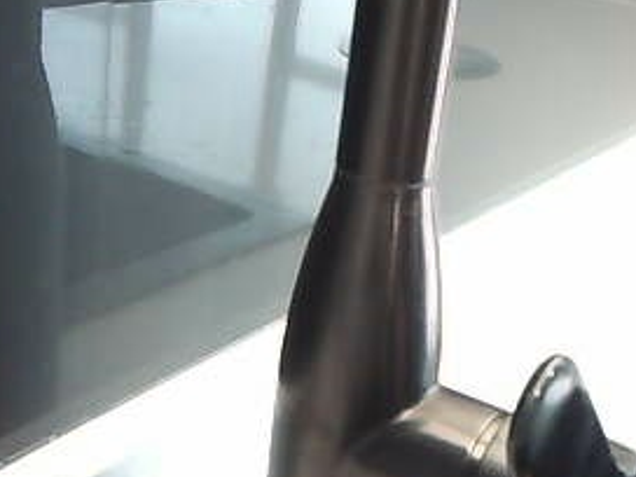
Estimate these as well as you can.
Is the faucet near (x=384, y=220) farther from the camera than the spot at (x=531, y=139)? Nope.
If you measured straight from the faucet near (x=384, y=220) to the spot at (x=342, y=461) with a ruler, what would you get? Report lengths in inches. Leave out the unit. 2.4
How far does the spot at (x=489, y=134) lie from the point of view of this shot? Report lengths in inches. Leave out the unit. 19.3
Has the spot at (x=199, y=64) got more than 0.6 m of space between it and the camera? Nope.
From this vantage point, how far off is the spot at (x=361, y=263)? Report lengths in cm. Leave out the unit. 24.8
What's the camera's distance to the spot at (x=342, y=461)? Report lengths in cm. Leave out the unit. 25.9
